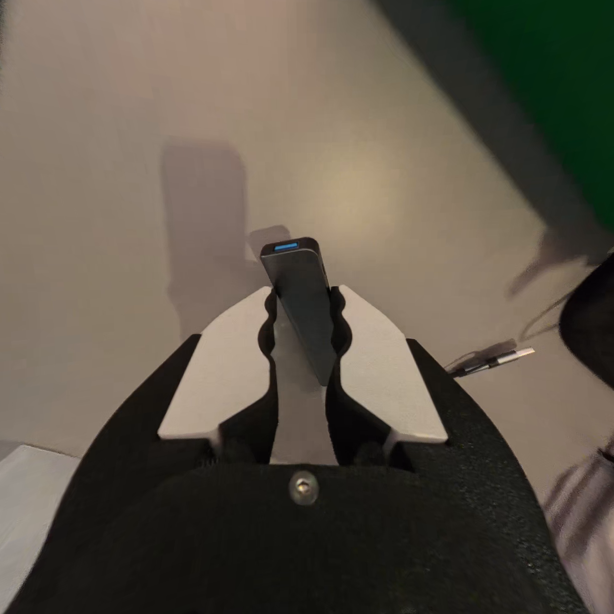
From this vantage point, how far off is the slim dark grey USB hub at (304, 309)?
=> 14.5 centimetres
From this vantage point, how far off is the loose silver USB plug at (518, 354)?
=> 22.3 centimetres
From this vantage point, how far off is the pale table at (365, 166)?
=> 16.2 centimetres
